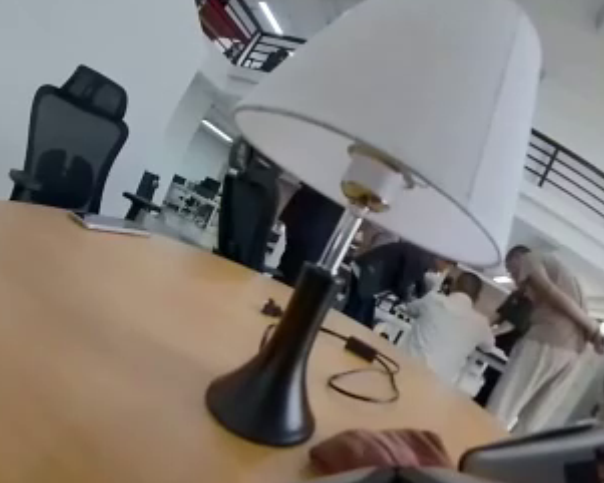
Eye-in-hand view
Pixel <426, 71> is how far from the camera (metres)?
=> 0.138m
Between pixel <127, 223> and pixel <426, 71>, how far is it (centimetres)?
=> 72.1cm
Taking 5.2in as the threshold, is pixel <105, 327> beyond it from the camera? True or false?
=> true
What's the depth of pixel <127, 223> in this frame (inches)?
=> 27.4in
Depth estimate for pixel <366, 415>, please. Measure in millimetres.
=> 289mm
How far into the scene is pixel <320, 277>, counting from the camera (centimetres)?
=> 22.1cm
